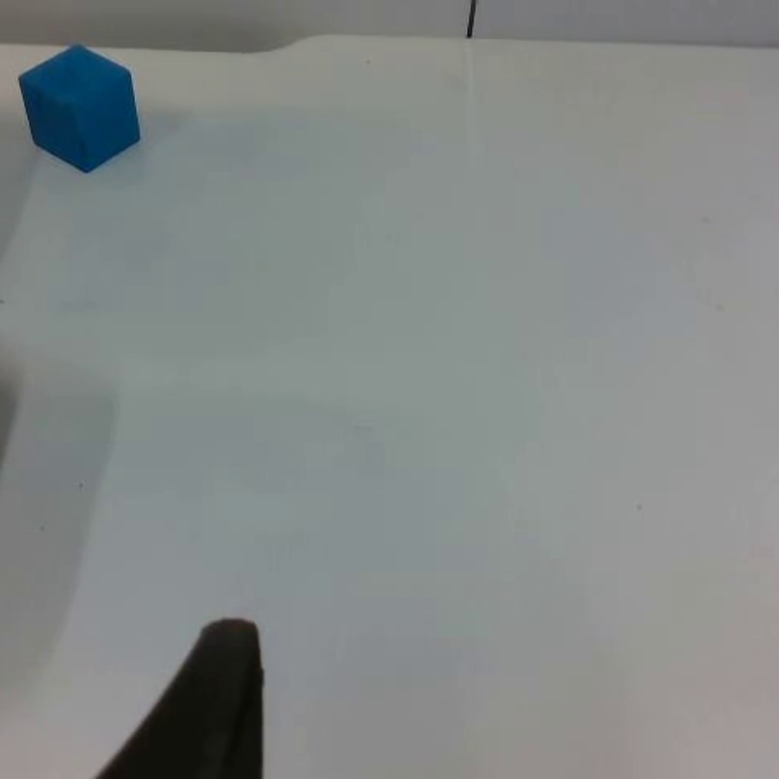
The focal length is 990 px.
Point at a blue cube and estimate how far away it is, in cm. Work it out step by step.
Pixel: (77, 96)
Endpoints: (32, 134), (132, 80)
Apparent size = √((132 - 32)² + (134 - 80)²) = 114 px
True size ≈ 7.3 cm
Depth = focal length · true size / apparent size = 990 · 7.3 / 114 = 63.4 cm
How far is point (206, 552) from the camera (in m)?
0.448
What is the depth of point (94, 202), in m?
0.608
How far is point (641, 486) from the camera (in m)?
0.471
